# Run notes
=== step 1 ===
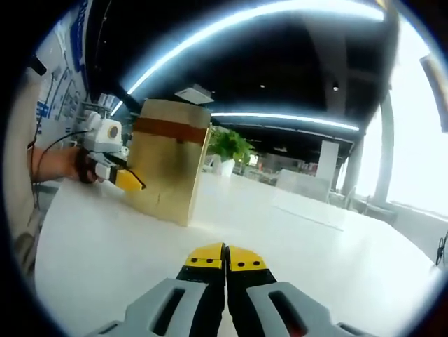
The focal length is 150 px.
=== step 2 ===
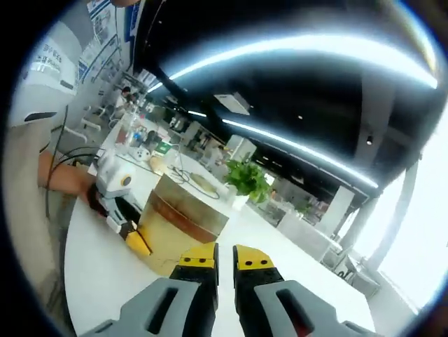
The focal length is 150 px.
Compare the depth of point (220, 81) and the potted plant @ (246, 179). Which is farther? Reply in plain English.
Comparing the potted plant @ (246, 179) and point (220, 81), the more distant object is point (220, 81).
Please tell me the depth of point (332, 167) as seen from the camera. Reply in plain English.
The distance between the lens and point (332, 167) is 402.8 centimetres.
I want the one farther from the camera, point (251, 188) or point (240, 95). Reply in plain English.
Of point (251, 188) and point (240, 95), the one sitting further away is point (240, 95).
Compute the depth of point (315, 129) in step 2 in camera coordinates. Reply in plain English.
The z-distance from the camera to point (315, 129) in step 2 is 304.0 centimetres.
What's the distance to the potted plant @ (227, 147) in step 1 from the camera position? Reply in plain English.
The potted plant @ (227, 147) in step 1 sits 92.0 centimetres from the camera.
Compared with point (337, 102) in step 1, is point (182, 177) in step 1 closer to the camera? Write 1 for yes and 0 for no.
1
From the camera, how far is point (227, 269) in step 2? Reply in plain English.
The range from the camera to point (227, 269) in step 2 is 34.6 centimetres.
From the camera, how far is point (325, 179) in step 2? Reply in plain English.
The camera is separated from point (325, 179) in step 2 by 500.2 centimetres.
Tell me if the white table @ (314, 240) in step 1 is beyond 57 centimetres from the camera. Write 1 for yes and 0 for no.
0
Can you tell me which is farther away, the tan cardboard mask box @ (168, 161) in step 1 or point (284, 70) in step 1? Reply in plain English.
Ranking the tan cardboard mask box @ (168, 161) in step 1 and point (284, 70) in step 1 by depth, the farther comes out as point (284, 70) in step 1.
